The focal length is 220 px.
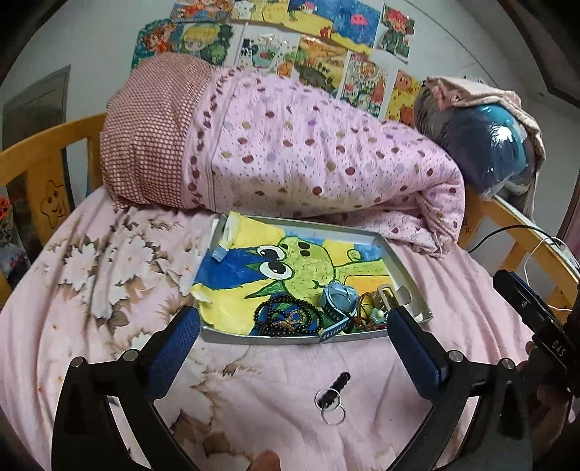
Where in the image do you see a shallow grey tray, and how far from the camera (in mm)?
[261,339], 233 mm

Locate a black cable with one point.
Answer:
[520,226]

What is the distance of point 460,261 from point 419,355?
0.572 meters

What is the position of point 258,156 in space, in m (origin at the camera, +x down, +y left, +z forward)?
(-0.155, 0.058, 0.371)

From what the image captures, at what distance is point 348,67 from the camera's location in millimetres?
852

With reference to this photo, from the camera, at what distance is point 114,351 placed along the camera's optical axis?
17.0 cm

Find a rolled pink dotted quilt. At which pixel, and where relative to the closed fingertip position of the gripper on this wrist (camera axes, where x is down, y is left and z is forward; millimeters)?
(308, 156), offset (-194, -31, 250)

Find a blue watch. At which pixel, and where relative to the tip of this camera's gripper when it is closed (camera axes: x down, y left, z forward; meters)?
(338, 299), offset (0.039, -0.064, 0.157)

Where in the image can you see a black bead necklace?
[286,315]

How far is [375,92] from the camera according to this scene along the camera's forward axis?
0.961m

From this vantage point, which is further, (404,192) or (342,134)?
(404,192)

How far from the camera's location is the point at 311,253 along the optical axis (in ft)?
1.382

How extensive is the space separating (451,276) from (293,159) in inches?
17.48

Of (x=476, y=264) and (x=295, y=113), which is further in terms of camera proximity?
(x=476, y=264)

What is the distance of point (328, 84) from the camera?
903 millimetres

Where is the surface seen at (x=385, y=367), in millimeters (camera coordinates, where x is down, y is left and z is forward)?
(166, -127, 247)

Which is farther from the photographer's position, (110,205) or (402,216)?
(402,216)

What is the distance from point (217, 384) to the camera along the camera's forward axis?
0.641 ft

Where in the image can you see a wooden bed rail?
(43, 152)

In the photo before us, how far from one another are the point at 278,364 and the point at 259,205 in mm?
299

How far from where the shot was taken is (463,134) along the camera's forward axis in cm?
43.8

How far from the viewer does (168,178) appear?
0.361 meters

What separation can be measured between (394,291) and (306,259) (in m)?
0.168
